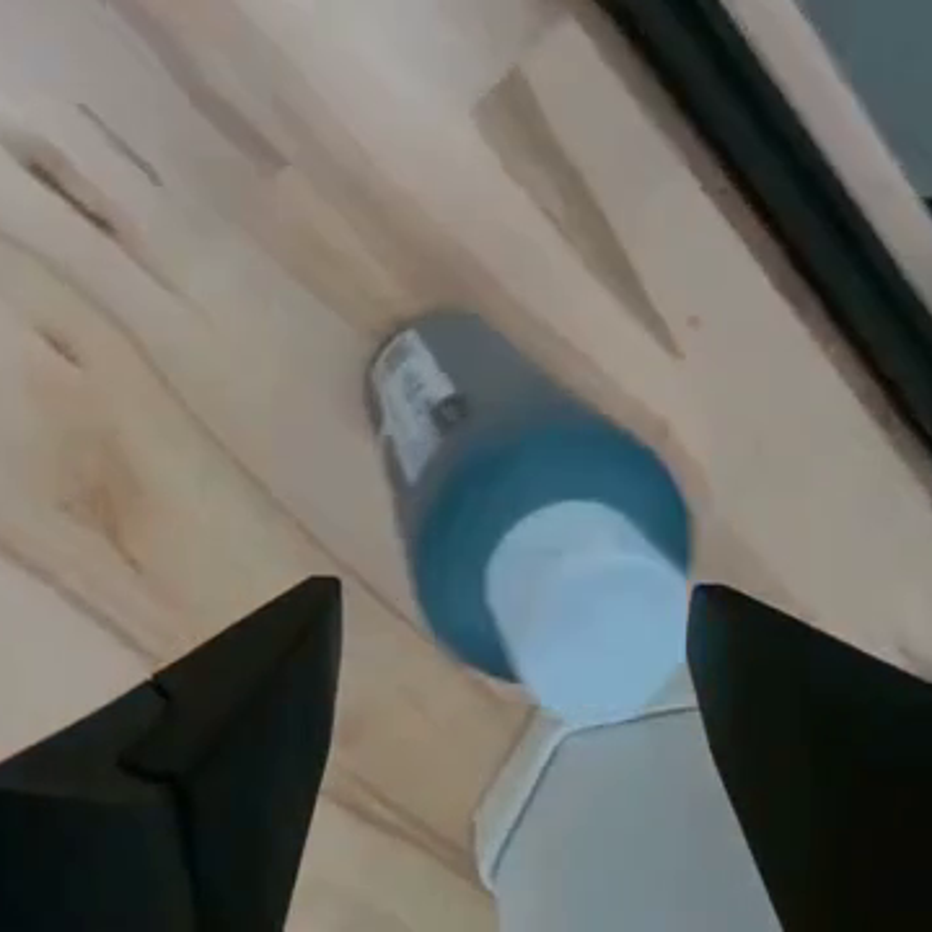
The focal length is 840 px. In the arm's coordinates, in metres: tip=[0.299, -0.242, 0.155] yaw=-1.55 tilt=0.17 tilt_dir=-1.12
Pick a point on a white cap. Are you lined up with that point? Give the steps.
White cap: at (583, 586)
Spot straight below the gripper: (522, 614)
Gap right in the image: about 0.007 m
Gap up in the image: about 0.005 m
Image right, in the arm's axes = (cos(yaw), sin(yaw)) = (cos(-1.55), sin(-1.55)) = (0.021, -1.000)
Image up, in the arm's axes = (-sin(yaw), cos(yaw)) = (1.000, 0.021)
Move = gap right * image right + gap up * image up = 0.007 * (0.021, -1.000) + 0.005 * (1.000, 0.021) = (0.005, -0.007) m
Target = tip + move = (0.299, -0.242) + (0.005, -0.007) = (0.304, -0.249) m
Distance to move = sqrt(0.005^2 + (-0.007)^2) = 0.009 m
Lined up (within 0.02 m)? 0.009 < 0.02, so yes
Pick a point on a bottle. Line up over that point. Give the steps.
Bottle: at (544, 519)
Spot straight below the gripper: (522, 614)
Gap right in the image: about 0.006 m
Gap up in the image: about 0.009 m
Image right, in the arm's axes = (cos(yaw), sin(yaw)) = (cos(-1.55), sin(-1.55)) = (0.021, -1.000)
Image up, in the arm's axes = (-sin(yaw), cos(yaw)) = (1.000, 0.021)
Move = gap right * image right + gap up * image up = 0.006 * (0.021, -1.000) + 0.009 * (1.000, 0.021) = (0.009, -0.006) m
Target = tip + move = (0.299, -0.242) + (0.009, -0.006) = (0.308, -0.248) m
Distance to move = sqrt(0.009^2 + (-0.006)^2) = 0.011 m
Lined up before the move (within 0.02 m)? 0.011 < 0.02, so yes
